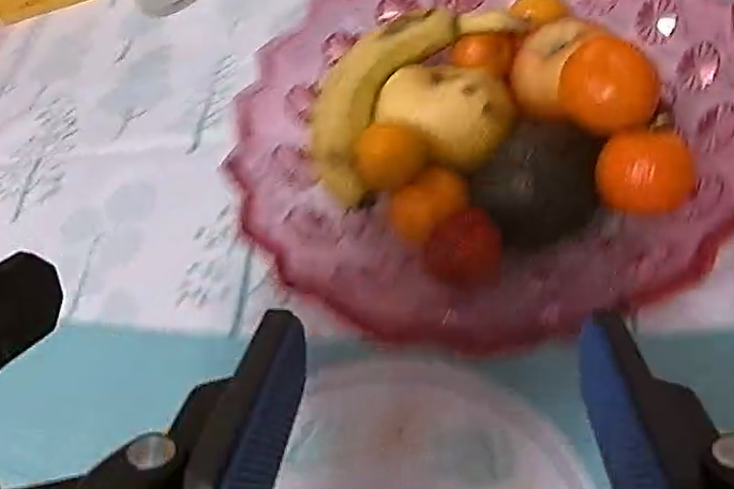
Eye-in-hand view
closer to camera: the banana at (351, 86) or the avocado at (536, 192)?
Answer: In this photo, of the banana at (351, 86) and the avocado at (536, 192), the one closer to the camera is the avocado.
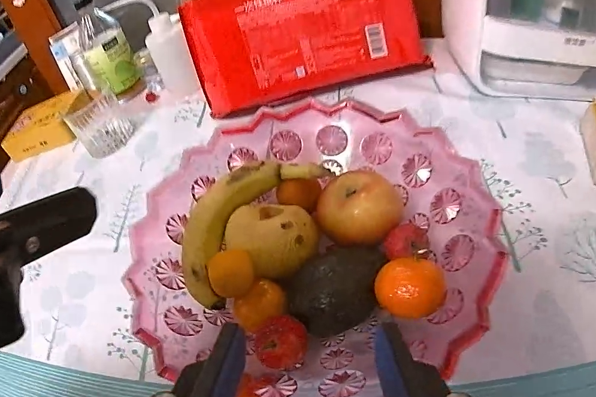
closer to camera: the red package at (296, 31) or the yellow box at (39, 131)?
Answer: In this photo, of the red package at (296, 31) and the yellow box at (39, 131), the one closer to the camera is the red package.
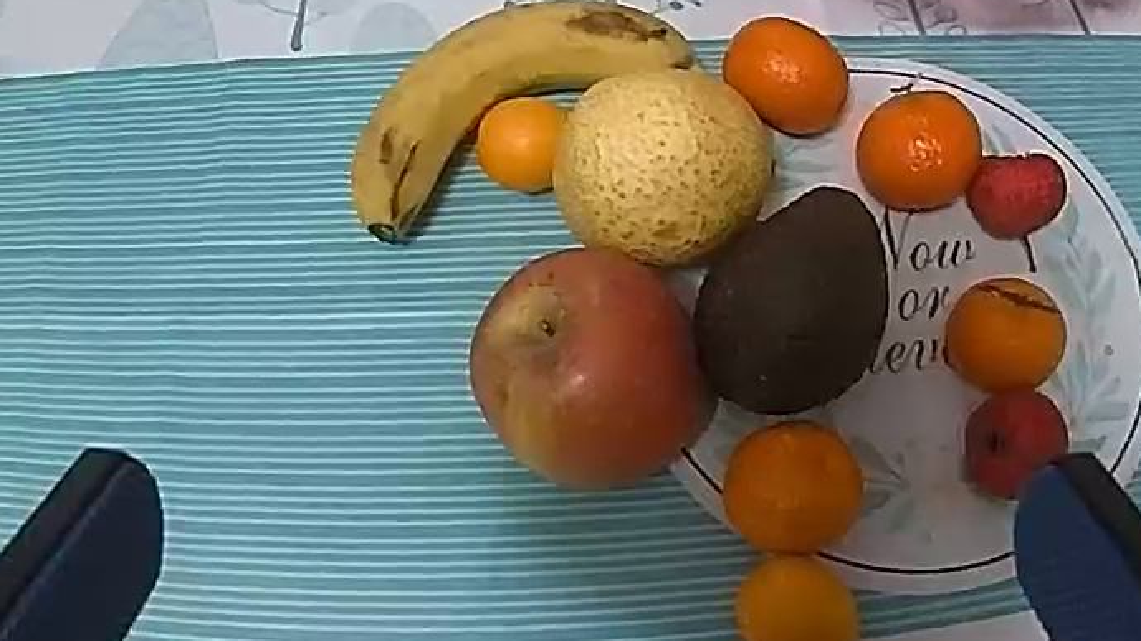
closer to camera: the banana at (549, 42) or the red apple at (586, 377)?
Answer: In this photo, of the banana at (549, 42) and the red apple at (586, 377), the one closer to the camera is the red apple.
